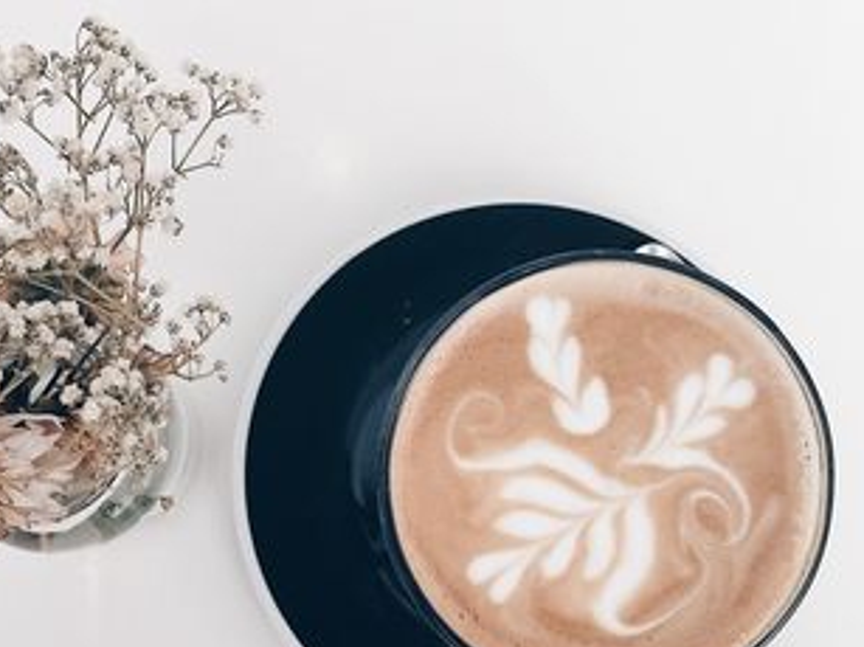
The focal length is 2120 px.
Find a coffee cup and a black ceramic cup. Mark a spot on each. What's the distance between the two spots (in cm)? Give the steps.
Coffee cup: at (603, 482), depth ~ 51.1 cm
Black ceramic cup: at (401, 561), depth ~ 50.1 cm
Difference across the image ~ 5.3 cm
Depth difference = 51.1 - 50.1 = 1.0 cm
Distance = sqrt(difference across the image**2 + depth difference**2) = sqrt(5.3**2 + 1.0**2) = 5.4 cm
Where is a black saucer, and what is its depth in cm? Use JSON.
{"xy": [339, 482], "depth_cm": 55.3}
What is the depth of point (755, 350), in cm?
51.1
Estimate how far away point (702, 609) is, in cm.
51.7
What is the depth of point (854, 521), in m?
0.572
